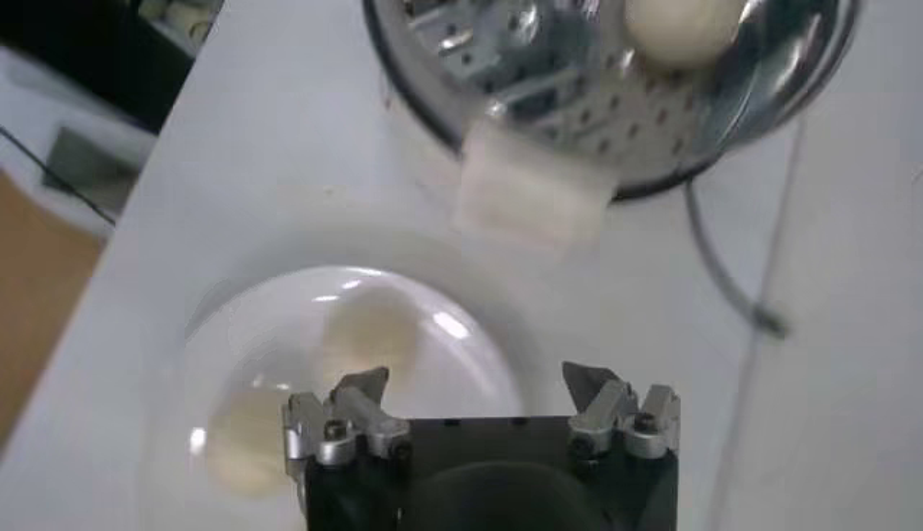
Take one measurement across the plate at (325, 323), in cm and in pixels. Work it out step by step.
Physical size ≈ 28.8 cm
Edges: (140, 480), (463, 310)
Apparent size = √((463 - 140)² + (480 - 310)²) = 365 px
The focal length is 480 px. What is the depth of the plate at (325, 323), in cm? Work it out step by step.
Distance from the camera = focal length × physical size / apparent size = 480 × 28.8 / 365 = 37.9 cm
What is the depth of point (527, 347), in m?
0.439
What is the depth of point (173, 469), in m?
0.377
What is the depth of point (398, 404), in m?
0.413
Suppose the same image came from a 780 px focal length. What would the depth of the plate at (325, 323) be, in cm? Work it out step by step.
Distance from the camera = focal length × physical size / apparent size = 780 × 28.8 / 365 = 61.5 cm
